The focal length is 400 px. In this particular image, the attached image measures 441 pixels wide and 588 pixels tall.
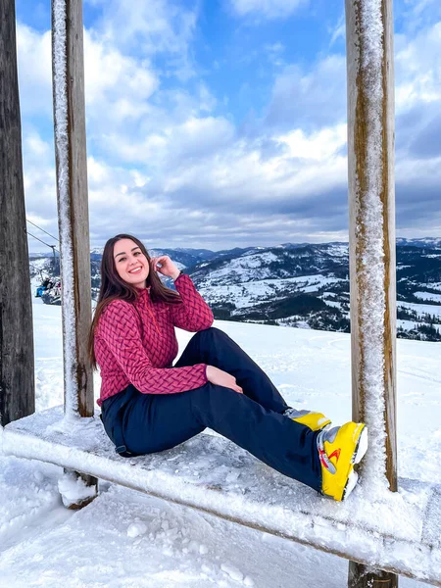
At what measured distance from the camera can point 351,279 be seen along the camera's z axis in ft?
5.34

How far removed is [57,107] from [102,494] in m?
2.32

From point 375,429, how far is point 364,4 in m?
1.63

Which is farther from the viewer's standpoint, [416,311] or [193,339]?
[416,311]

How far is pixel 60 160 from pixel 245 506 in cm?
209

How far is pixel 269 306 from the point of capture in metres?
66.2

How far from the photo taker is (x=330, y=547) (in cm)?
143

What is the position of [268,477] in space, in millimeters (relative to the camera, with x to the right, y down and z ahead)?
(207, 799, 1745)

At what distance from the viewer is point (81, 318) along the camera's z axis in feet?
8.11

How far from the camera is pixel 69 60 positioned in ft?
7.61

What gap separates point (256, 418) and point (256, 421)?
1cm

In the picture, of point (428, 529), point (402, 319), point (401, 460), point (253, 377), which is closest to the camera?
point (428, 529)

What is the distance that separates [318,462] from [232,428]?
0.37 m

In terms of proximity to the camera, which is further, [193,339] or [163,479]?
[193,339]

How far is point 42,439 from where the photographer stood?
225 centimetres

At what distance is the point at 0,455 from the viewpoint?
284 centimetres

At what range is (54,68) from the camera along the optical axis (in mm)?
2346

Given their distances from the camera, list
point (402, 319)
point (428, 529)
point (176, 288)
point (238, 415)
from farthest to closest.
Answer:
1. point (402, 319)
2. point (176, 288)
3. point (238, 415)
4. point (428, 529)

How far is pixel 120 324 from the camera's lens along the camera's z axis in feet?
6.25

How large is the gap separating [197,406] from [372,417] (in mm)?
728

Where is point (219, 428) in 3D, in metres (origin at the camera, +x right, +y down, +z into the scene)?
(-0.01, 0.58, 1.73)

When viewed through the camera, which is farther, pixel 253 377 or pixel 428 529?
pixel 253 377

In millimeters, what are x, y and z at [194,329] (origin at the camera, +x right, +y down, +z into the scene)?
(-156, 215, 2410)
